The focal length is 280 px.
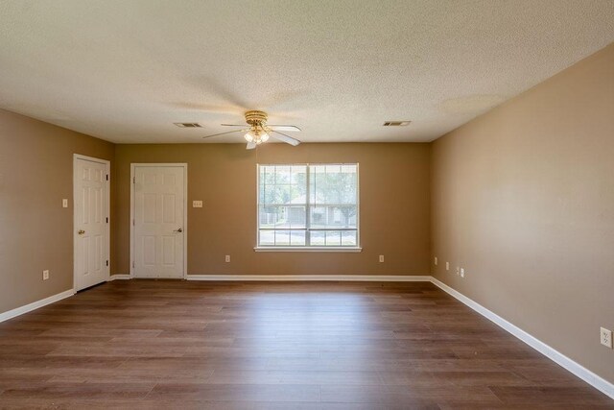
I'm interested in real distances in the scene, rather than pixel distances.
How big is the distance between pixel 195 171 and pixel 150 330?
288 cm

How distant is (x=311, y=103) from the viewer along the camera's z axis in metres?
3.13

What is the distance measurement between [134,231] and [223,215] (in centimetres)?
166

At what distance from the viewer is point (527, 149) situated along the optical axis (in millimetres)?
2809

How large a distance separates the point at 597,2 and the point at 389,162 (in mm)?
3525

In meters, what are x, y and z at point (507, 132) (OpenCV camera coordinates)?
(2.21, -0.80, 3.10)

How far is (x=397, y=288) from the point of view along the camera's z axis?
4602 millimetres

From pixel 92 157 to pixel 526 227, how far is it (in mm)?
6084

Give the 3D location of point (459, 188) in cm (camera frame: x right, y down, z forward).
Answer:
(224, -24, 413)

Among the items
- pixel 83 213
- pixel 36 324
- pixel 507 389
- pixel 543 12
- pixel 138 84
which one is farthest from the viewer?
pixel 83 213

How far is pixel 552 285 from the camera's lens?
8.22 feet

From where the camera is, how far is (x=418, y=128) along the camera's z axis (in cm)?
414

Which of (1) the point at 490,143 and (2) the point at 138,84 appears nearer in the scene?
(2) the point at 138,84

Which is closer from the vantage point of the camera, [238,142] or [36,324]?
[36,324]

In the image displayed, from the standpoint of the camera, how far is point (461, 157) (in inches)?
159

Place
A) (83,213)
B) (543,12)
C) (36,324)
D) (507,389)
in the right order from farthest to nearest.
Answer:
(83,213), (36,324), (507,389), (543,12)

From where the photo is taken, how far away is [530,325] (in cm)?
276

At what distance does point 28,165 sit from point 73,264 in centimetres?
154

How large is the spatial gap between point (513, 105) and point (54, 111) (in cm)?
529

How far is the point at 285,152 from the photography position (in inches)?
202

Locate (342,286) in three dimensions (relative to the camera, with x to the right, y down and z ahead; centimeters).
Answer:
(60, 137, 471)

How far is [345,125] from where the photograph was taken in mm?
3994

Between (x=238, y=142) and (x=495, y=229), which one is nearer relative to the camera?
(x=495, y=229)
